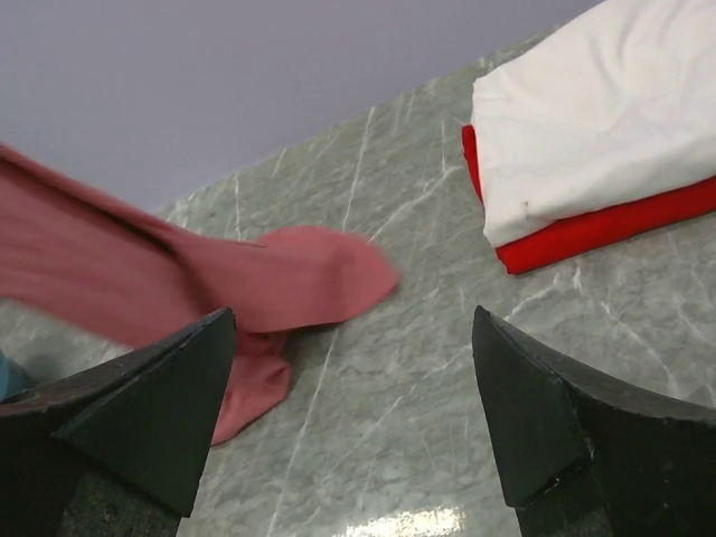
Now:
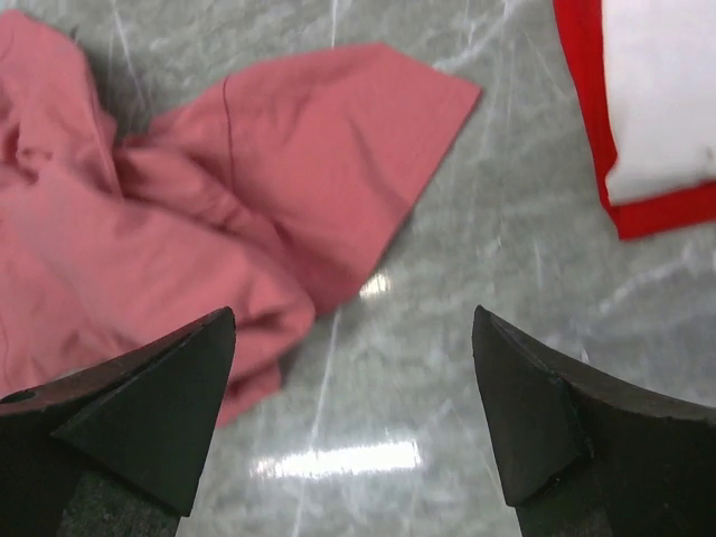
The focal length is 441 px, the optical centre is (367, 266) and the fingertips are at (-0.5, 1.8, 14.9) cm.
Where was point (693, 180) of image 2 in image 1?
[529, 223]
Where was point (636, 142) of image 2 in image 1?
[491, 205]
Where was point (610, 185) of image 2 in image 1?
[485, 233]
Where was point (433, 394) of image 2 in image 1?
[389, 394]
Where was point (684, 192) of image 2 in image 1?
[534, 236]
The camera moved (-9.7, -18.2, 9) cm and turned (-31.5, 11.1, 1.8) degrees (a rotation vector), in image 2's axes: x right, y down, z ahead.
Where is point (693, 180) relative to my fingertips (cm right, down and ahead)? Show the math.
Match in image 1: (529, 223)
Lens distortion: small
Corrected for the turn = (529, 223) rotated by (31.5, -11.1, -1.8) degrees = (456, -61)
Parallax in y = -61 - 180 = -241 px
Pixels from centre = -61 - 266 = -327 px
Depth = (focal length × move down - pixels from centre × move ahead) / parallax = (441 × (-18.2) - (-327) × 9) / (-241) = (-8026.2 - (-2943)) / (-241) = -5083.2 / (-241) = 21.1 cm
Right of the camera ≈ 15.8 cm
Down from the camera ≈ -4.2 cm
From the fingertips = (right, down, depth) - fingertips = (15.8, -4.2, 21.1) - (-0.5, 1.8, 14.9) = (16.3, -6.0, 6.2) cm
Between the fingers? no
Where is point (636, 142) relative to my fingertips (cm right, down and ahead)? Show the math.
Match in image 1: (491, 205)
Lens distortion: small
Corrected for the turn = (491, 205) rotated by (31.5, -11.1, -1.8) degrees = (415, -91)
Parallax in y = -91 - 142 = -233 px
Pixels from centre = -91 - 266 = -357 px
Depth = (focal length × move down - pixels from centre × move ahead) / parallax = (441 × (-18.2) - (-357) × 9) / (-233) = (-8026.2 - (-3213)) / (-233) = -4813.2 / (-233) = 20.7 cm
Right of the camera ≈ 12.8 cm
Down from the camera ≈ -5.9 cm
From the fingertips = (right, down, depth) - fingertips = (12.8, -5.9, 20.7) - (-0.5, 1.8, 14.9) = (13.3, -7.7, 5.8) cm
Between the fingers? no
